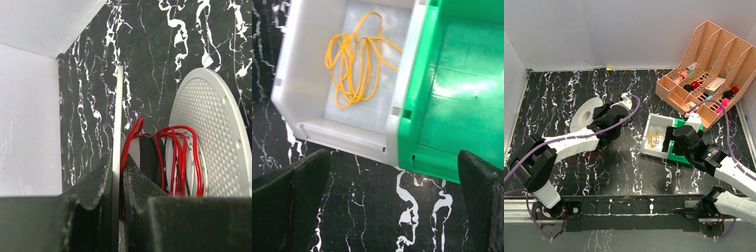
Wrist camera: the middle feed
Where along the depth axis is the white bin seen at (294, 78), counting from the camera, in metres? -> 0.224 metres.
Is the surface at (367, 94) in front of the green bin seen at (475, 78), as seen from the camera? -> No.
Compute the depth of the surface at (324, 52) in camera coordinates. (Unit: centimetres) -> 25.6 centimetres.
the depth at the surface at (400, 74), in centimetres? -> 18.2 centimetres.
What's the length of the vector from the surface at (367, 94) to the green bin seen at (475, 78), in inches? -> 4.9 inches.
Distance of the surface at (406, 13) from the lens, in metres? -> 0.254 metres.
